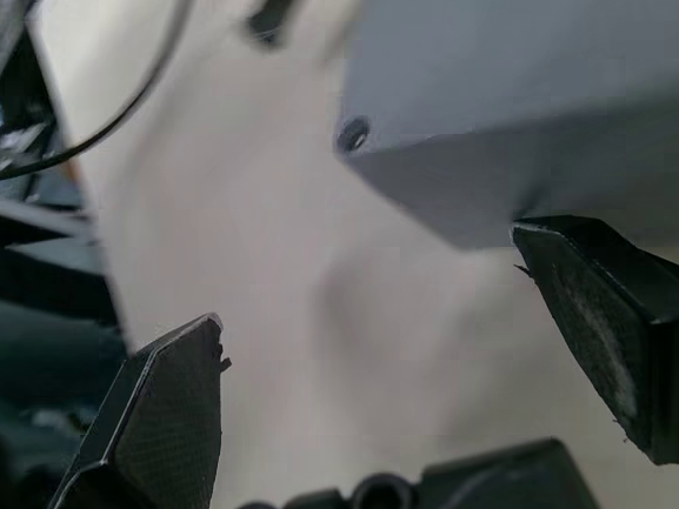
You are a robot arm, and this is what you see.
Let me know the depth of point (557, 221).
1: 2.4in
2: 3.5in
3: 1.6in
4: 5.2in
2
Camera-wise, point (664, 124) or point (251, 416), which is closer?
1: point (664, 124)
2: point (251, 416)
1
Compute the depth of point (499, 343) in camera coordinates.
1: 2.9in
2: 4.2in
2
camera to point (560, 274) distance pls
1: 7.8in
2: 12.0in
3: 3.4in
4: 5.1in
3
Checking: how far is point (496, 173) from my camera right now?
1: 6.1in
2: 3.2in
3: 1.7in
2
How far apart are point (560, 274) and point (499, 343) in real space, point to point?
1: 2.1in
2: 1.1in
2
